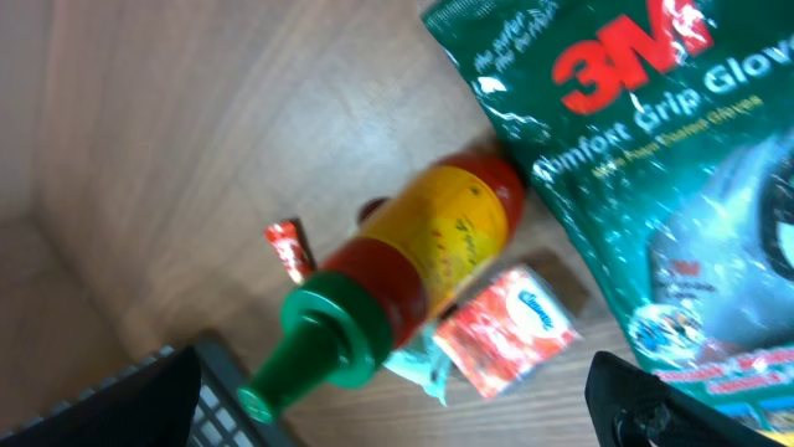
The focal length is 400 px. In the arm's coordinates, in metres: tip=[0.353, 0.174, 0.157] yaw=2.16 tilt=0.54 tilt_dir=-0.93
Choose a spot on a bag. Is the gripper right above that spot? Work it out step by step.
Bag: at (633, 91)
Spot straight below the gripper: (540, 182)
Offset right in the picture ≈ 0.031 m
Offset up in the picture ≈ 0.049 m
Picture right, in the arm's axes = (cos(yaw), sin(yaw)) = (cos(2.16), sin(2.16)) = (-0.556, 0.831)
Picture up, in the arm's axes = (-sin(yaw), cos(yaw)) = (-0.831, -0.556)
Move = offset right · picture right + offset up · picture up = 0.031 · (-0.556, 0.831) + 0.049 · (-0.831, -0.556) = (-0.058, -0.001) m
Target = tip + move = (0.353, 0.174) + (-0.058, -0.001) = (0.295, 0.173) m
Distance to move = √((-0.058)² + (-0.001)²) = 0.058 m
Lined up (within 0.02 m)? 0.058 ≥ 0.02, so no
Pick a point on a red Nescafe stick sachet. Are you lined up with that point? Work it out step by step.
Red Nescafe stick sachet: at (282, 234)
Spot straight below the gripper: (540, 182)
Offset right in the picture ≈ -0.208 m
Offset up in the picture ≈ -0.090 m
Picture right, in the arm's axes = (cos(yaw), sin(yaw)) = (cos(2.16), sin(2.16)) = (-0.556, 0.831)
Picture up, in the arm's axes = (-sin(yaw), cos(yaw)) = (-0.831, -0.556)
Move = offset right · picture right + offset up · picture up = -0.208 · (-0.556, 0.831) + (-0.090) · (-0.831, -0.556) = (0.190, -0.123) m
Target = tip + move = (0.353, 0.174) + (0.190, -0.123) = (0.543, 0.051) m
Distance to move = √(0.190² + (-0.123)²) = 0.226 m
Lined up (within 0.02 m)? 0.226 ≥ 0.02, so no
